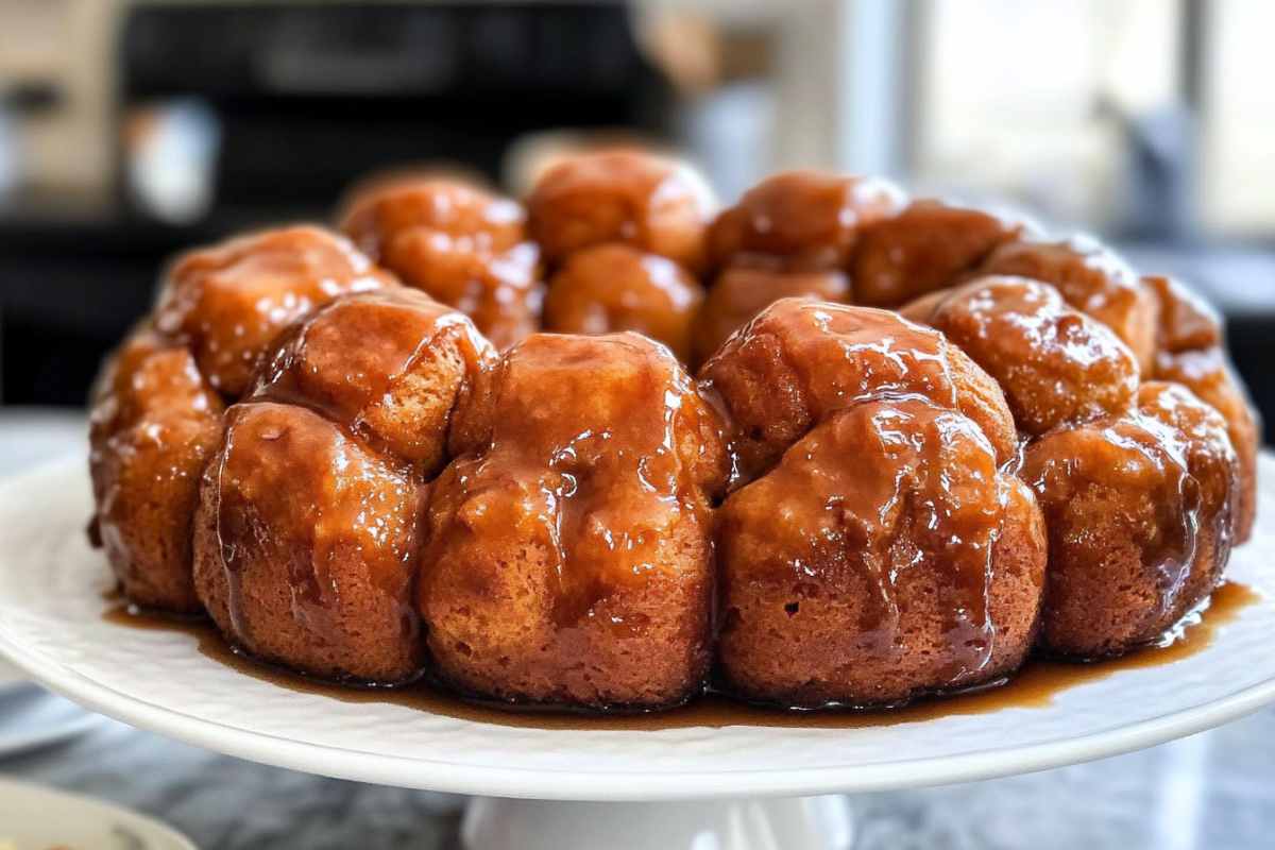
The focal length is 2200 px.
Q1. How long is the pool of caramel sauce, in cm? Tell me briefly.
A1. Taking its longest dimension, the pool of caramel sauce measures about 24.0 centimetres.

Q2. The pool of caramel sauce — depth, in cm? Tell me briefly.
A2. Along the camera's viewing axis, the pool of caramel sauce is 45.8 centimetres out.

